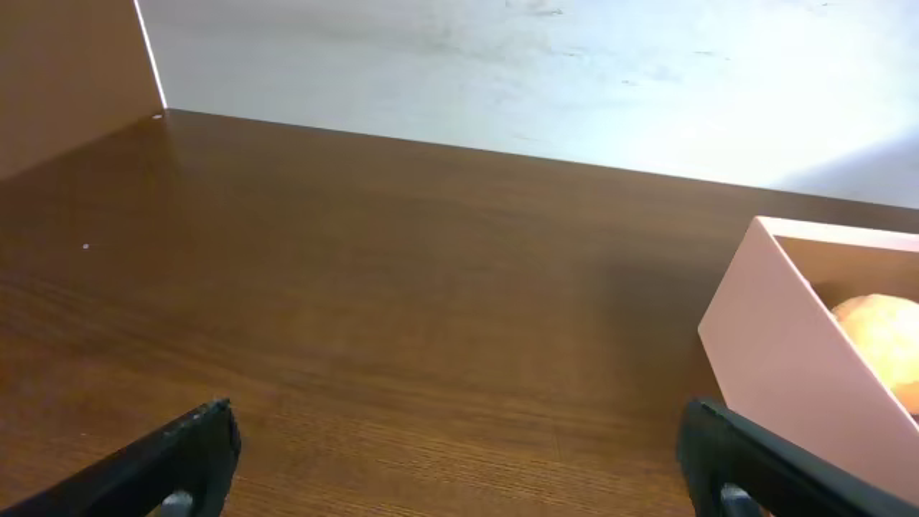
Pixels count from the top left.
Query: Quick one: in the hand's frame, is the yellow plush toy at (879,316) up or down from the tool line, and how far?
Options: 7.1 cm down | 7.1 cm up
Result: 7.1 cm down
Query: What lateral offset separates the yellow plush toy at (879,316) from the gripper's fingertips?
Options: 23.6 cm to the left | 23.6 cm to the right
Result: 23.6 cm to the right
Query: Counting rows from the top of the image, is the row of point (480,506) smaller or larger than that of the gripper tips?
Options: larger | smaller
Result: larger
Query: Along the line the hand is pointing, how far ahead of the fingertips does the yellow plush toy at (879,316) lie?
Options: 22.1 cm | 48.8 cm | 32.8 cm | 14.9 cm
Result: 14.9 cm
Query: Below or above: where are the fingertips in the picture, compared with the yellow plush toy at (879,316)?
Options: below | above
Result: below
